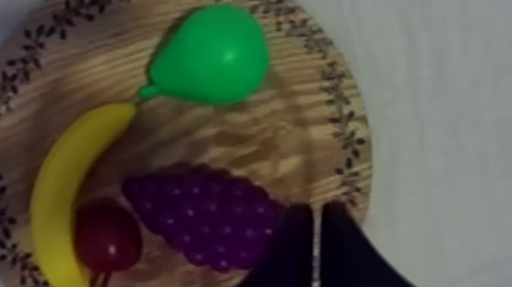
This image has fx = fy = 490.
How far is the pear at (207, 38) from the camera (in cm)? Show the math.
True size ≈ 7.0 cm
Endpoints: (202, 101), (211, 5)
Apparent size = √((211 - 202)² + (101 - 5)²) = 96 px
Depth = focal length × true size / apparent size = 490 × 7.0 / 96 = 35.7 cm
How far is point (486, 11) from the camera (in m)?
0.48
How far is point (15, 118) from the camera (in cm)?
31.8
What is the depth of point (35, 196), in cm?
30.4
